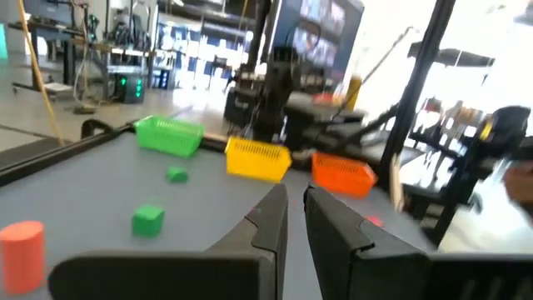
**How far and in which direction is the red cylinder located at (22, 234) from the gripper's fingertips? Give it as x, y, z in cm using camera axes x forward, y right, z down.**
[13.2, -23.2, 5.5]

